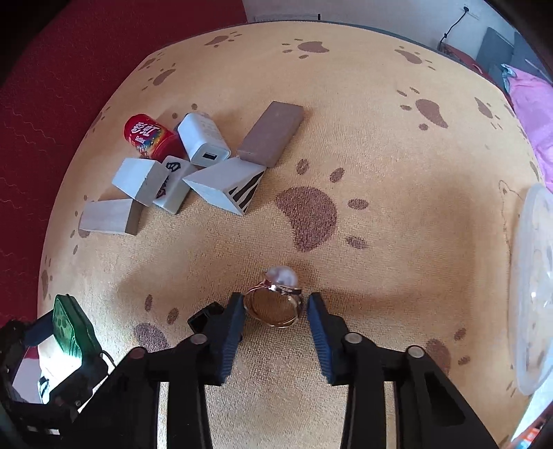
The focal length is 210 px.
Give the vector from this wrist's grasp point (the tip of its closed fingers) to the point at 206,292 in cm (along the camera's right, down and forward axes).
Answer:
(-4.9, -0.4, 0.6)

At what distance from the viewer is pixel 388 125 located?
144mm

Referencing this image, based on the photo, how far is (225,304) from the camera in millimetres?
131

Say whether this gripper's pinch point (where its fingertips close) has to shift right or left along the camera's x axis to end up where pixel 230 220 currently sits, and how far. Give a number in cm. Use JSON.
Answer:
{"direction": "left", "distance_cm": 3.4}

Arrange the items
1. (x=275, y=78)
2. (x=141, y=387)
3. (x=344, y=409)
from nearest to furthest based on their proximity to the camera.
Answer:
(x=141, y=387) → (x=344, y=409) → (x=275, y=78)

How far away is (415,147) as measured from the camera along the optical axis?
138mm

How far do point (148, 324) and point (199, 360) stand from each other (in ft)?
0.33

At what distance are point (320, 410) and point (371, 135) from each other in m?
0.21

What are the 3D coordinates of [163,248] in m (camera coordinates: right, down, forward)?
(-0.087, 0.004, 0.146)

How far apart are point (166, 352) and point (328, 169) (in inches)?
5.73

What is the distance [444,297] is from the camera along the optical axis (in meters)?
0.11

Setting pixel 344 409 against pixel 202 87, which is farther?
pixel 202 87

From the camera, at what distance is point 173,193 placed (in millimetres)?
136

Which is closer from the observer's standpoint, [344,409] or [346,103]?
[344,409]

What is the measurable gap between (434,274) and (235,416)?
0.565 feet

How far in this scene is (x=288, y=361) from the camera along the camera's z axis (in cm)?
11.9

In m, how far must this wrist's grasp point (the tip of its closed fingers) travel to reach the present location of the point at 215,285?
0.04

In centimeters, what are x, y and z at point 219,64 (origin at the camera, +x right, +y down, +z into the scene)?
(-7.4, -23.0, 19.3)

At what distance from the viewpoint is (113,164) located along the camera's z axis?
0.589ft

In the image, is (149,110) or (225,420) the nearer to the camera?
(225,420)

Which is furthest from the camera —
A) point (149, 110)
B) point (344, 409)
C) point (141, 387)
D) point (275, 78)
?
point (149, 110)

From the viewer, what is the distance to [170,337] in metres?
0.13

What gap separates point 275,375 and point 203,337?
0.07m

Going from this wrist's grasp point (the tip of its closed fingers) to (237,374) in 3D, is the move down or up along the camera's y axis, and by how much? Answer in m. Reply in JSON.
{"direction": "down", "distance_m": 0.051}

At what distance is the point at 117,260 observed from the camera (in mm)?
151

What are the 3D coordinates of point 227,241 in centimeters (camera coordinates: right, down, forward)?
(-3.4, -0.1, 14.0)

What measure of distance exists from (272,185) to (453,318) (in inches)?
6.55
